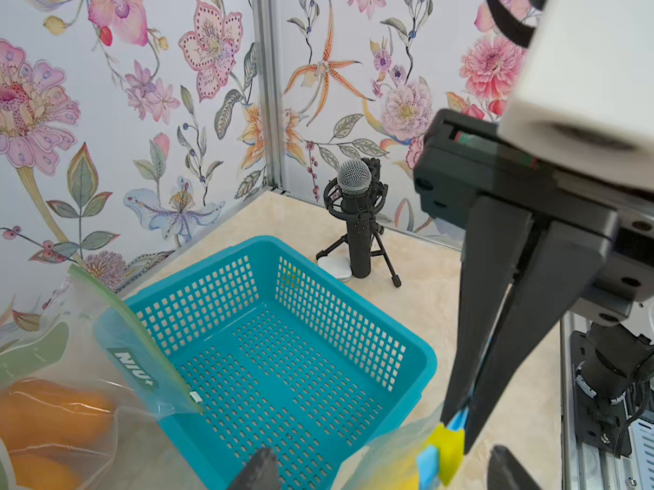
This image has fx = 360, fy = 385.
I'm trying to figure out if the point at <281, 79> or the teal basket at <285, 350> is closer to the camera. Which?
the teal basket at <285, 350>
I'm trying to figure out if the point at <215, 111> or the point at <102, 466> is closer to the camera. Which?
the point at <102, 466>
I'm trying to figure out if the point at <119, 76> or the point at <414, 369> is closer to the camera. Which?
the point at <414, 369>
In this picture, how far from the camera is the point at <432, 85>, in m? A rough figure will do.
roughly 0.72 metres
